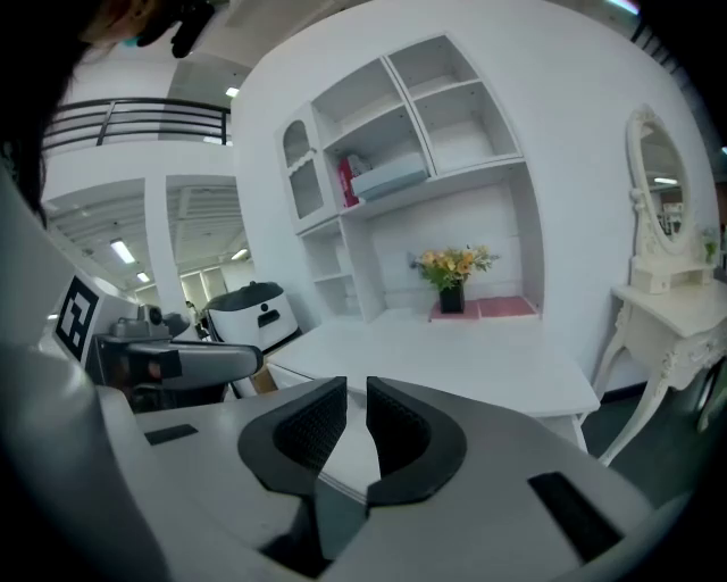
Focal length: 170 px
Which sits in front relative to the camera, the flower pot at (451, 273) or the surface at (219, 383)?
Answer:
The surface at (219, 383).
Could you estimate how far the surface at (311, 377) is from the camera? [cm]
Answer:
49.7 centimetres.
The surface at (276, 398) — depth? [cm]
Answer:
7.1 centimetres.
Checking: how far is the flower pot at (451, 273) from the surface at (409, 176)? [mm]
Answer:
332 millimetres.
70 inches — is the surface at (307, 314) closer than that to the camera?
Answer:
Yes.
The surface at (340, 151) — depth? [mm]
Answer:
664 millimetres.
